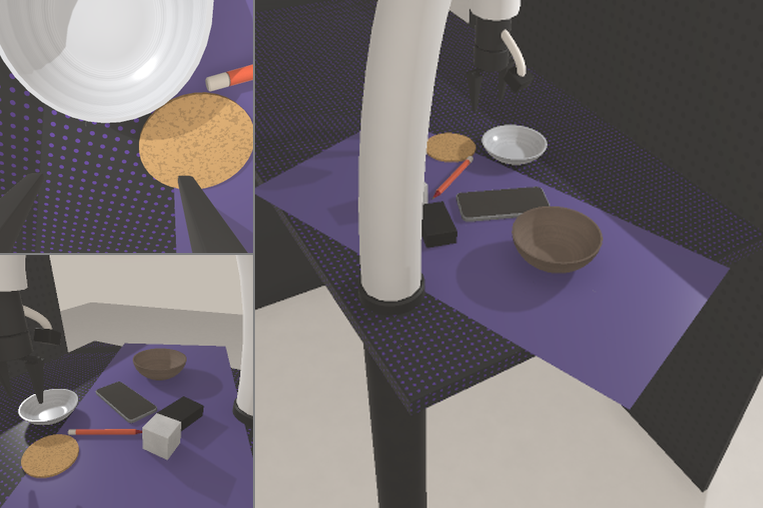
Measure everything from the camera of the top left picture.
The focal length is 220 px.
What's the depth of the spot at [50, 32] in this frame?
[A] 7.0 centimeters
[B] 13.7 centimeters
B
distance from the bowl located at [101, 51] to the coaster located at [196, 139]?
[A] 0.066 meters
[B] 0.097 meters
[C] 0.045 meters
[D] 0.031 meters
B
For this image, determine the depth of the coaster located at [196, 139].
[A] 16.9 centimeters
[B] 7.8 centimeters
A
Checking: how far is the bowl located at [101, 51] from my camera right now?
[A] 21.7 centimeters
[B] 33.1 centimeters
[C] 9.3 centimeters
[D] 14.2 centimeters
D
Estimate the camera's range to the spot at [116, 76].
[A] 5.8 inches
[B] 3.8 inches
A
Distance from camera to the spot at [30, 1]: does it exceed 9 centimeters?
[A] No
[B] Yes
B
